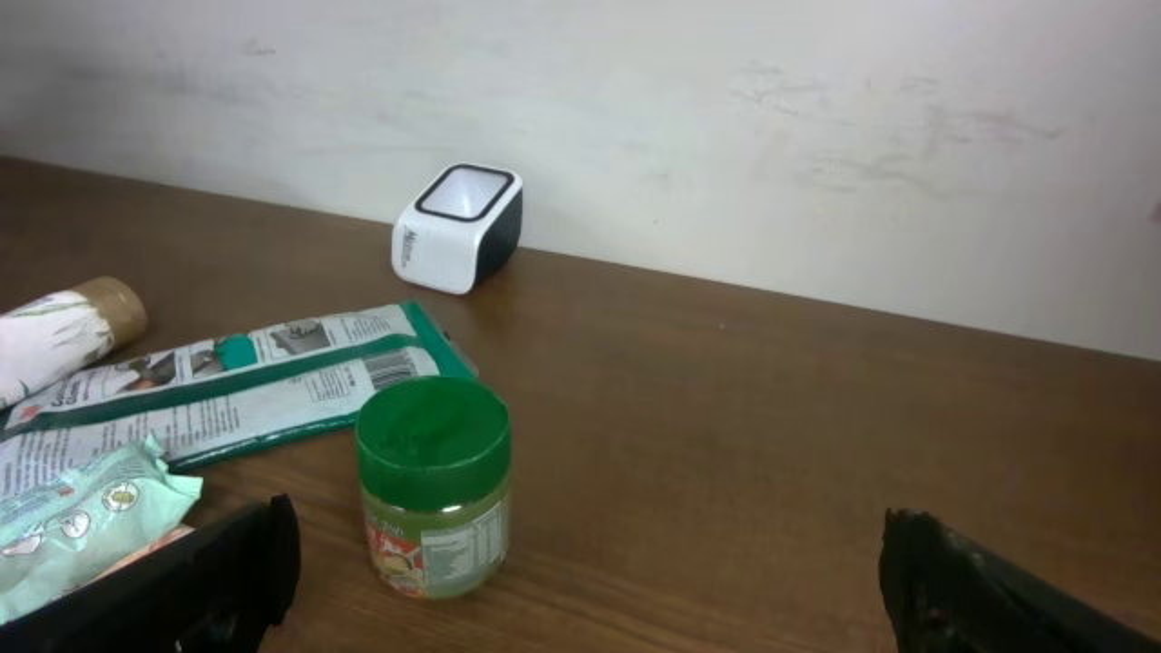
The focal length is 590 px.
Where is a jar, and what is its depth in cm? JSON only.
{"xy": [432, 438], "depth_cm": 24.8}
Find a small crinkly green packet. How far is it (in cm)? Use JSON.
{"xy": [91, 516], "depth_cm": 24.8}
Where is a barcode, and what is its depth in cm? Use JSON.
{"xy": [389, 361], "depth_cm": 40.8}
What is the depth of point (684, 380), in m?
0.450
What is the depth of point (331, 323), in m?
0.445
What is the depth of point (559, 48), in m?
0.561
